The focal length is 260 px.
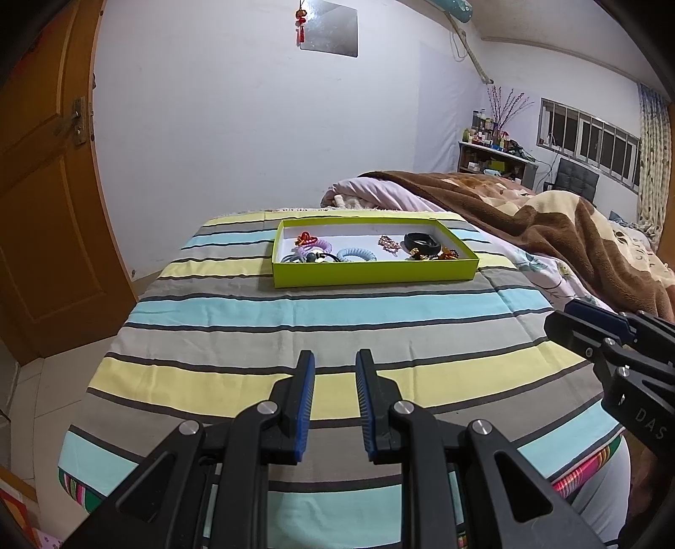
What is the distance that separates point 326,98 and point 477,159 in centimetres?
172.8

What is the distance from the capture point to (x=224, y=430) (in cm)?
7.0

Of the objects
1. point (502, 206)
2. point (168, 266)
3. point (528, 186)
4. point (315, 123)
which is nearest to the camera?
point (168, 266)

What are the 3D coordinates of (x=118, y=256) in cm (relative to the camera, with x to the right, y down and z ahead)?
(-82.1, -12.8, 73.4)

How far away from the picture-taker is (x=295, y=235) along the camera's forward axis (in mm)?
425

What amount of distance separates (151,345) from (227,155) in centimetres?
117.9

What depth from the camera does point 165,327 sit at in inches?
9.70

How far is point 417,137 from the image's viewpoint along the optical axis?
5.537ft

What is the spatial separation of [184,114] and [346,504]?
1386 millimetres

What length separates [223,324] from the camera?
25.7 centimetres

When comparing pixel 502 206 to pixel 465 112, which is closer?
pixel 502 206

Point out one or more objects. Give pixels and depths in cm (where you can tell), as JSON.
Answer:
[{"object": "pale blue hair tie", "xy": [356, 252]}, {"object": "lime-green shallow box", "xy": [373, 273], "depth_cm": 31.0}, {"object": "brown blanket", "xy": [569, 237]}, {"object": "red clip", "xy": [310, 241], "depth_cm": 38.3}, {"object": "striped cloth", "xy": [295, 312], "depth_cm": 27.6}, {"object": "black band", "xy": [422, 241]}]

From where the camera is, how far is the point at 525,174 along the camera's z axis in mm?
1660

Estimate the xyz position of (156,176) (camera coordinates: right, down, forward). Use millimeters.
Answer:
(-838, -540, 933)

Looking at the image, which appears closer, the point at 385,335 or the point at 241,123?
the point at 385,335

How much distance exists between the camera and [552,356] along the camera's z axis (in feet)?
0.69

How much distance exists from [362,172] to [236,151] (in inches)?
32.84

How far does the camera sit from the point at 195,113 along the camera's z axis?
87.8cm
